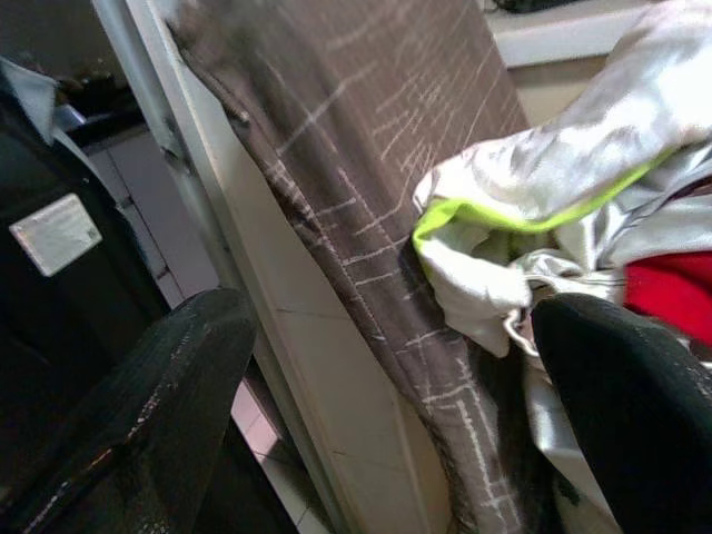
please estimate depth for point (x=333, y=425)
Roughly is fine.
64 cm

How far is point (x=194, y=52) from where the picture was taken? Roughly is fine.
22 cm

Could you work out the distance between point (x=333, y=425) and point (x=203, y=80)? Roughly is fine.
53 cm

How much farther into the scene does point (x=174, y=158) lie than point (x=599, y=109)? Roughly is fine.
16 cm

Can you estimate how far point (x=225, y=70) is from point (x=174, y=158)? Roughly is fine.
24 cm

